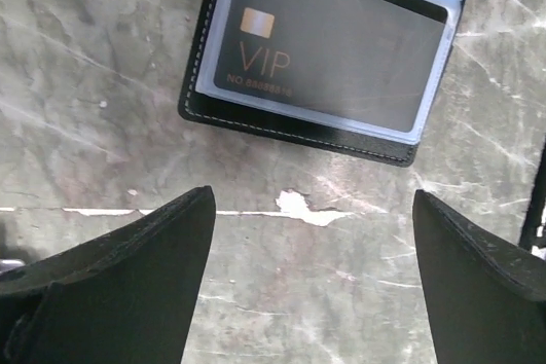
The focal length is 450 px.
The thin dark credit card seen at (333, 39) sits 0.171 m from the camera.
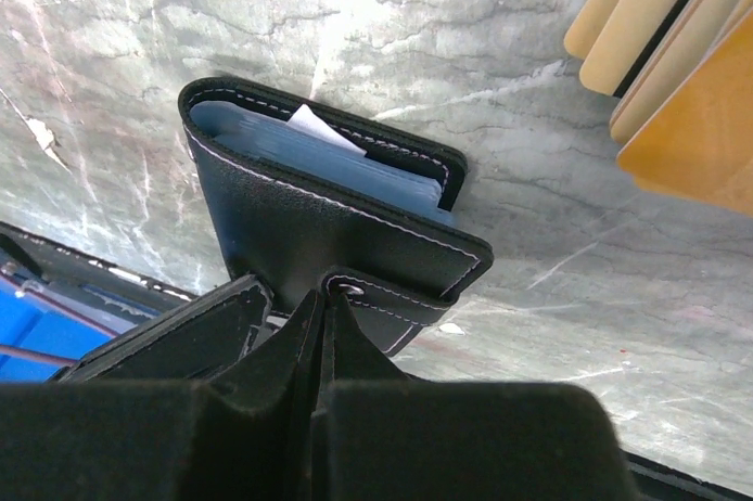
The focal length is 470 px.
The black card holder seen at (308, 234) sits 0.128 m from the camera.
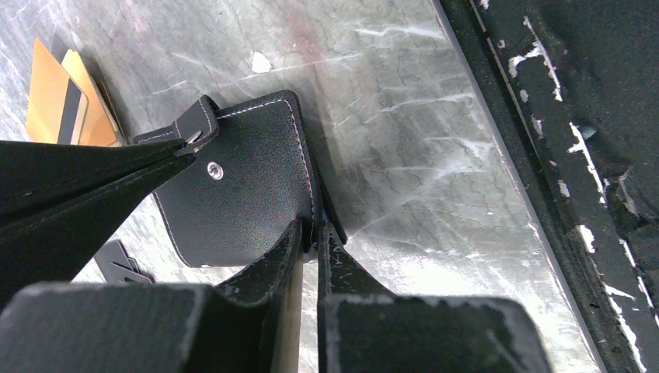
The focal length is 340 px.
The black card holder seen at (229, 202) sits 0.162 m from the camera.
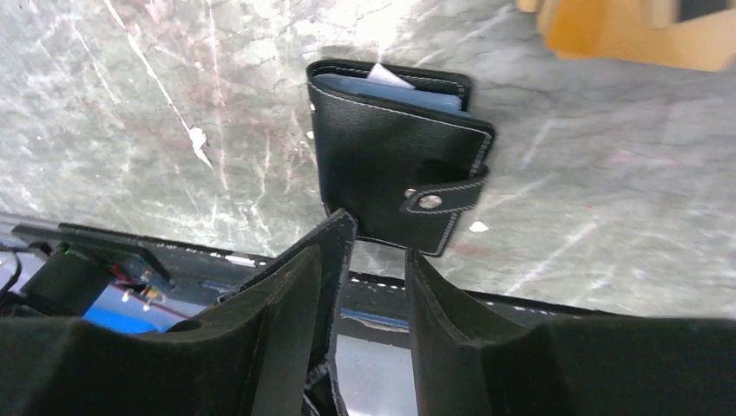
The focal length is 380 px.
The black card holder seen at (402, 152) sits 0.169 m from the camera.
